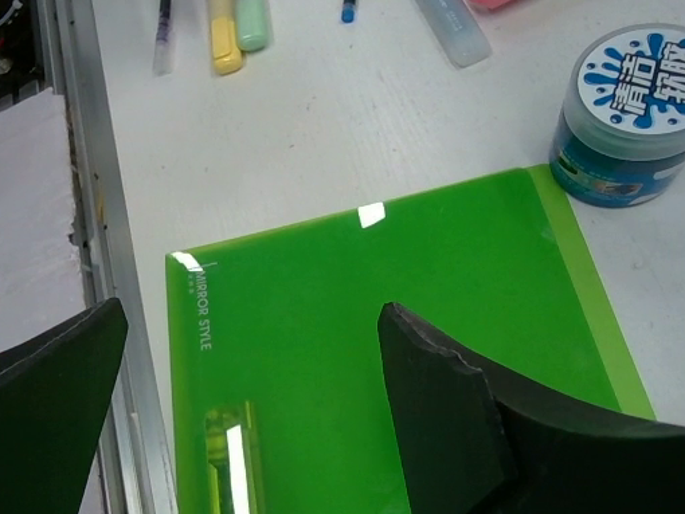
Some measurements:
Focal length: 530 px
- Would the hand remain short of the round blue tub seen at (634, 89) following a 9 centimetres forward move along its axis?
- Yes.
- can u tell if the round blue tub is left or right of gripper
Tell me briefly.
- The round blue tub? right.
